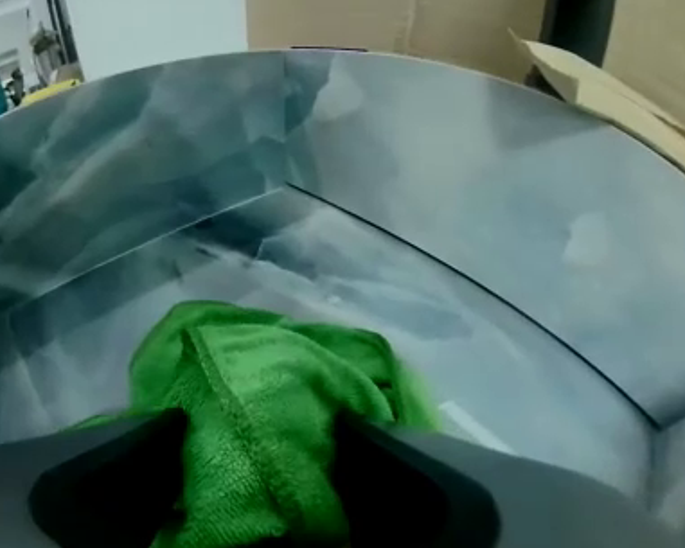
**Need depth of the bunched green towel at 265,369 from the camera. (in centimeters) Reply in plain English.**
Measured from the camera, the bunched green towel at 265,369 is 8.8 cm away.

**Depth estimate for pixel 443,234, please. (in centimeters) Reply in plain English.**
The range from the camera to pixel 443,234 is 20.8 cm.

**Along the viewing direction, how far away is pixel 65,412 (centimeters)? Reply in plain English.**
The range from the camera to pixel 65,412 is 7.9 cm.

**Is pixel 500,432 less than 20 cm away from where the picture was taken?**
Yes.

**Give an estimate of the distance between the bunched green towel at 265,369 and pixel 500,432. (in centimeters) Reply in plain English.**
Going straight from the bunched green towel at 265,369 to pixel 500,432 covers 13.2 cm.

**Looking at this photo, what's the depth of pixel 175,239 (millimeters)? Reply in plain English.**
From the viewpoint of this photo, pixel 175,239 is 192 mm away.

